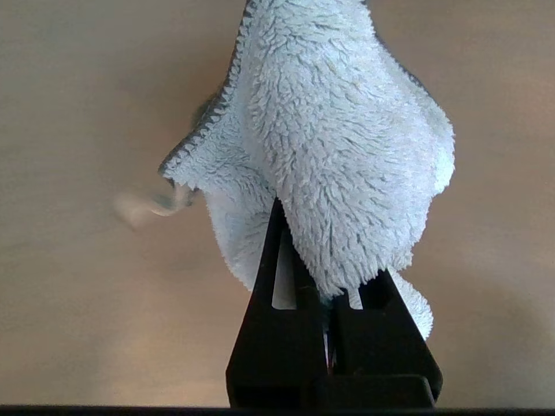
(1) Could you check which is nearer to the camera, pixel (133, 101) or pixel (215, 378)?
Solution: The nearer to the camera, of pixel (133, 101) and pixel (215, 378), is pixel (133, 101).
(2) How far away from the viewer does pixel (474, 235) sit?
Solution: Judging by eye, pixel (474, 235) is 33.5 cm from the camera.
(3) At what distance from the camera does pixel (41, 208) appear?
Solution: Relative to the camera, pixel (41, 208) sits at a depth of 23.4 cm.
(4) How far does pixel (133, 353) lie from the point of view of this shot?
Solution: The distance from the camera to pixel (133, 353) is 28.6 cm.
